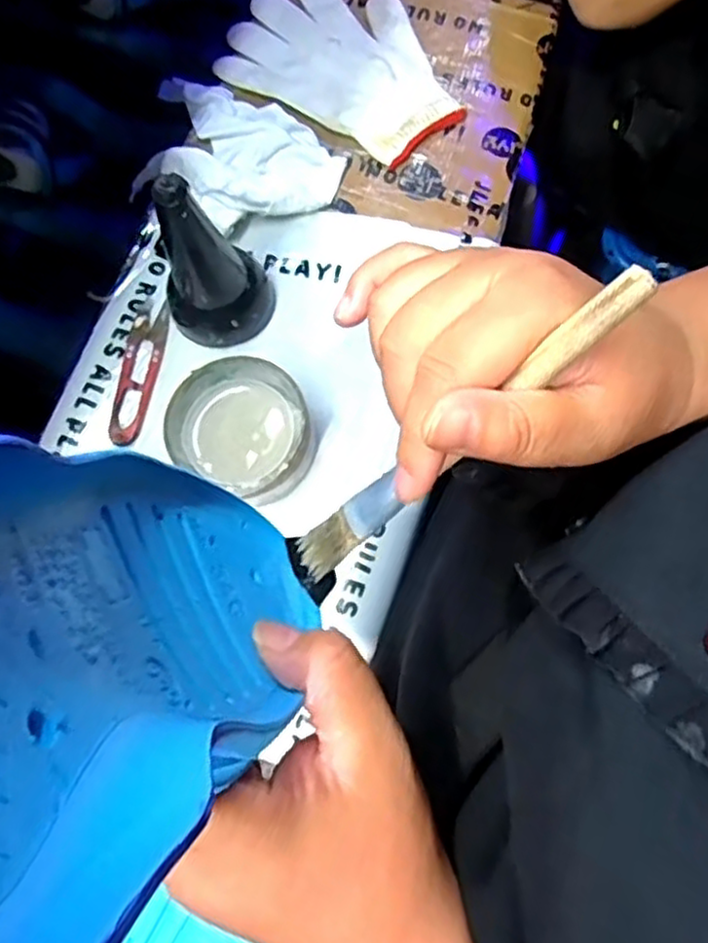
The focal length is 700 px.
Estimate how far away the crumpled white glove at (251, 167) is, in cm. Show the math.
Edge pixels: (164, 99), (346, 160)
Actual size ≈ 14.3 cm
Size in pixels = sqrt((346 - 164)^2 + (160 - 99)^2) = 192 px
Depth = focal length * actual size / size in pixels = 700 * 14.3 / 192 = 52.1 cm
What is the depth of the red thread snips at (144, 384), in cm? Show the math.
Edge pixels: (165, 303), (129, 446)
Actual size ≈ 9.9 cm
Size in pixels = sqrt((165 - 129)^2 + (446 - 303)^2) = 147 px
Depth = focal length * actual size / size in pixels = 700 * 9.9 / 147 = 47.1 cm
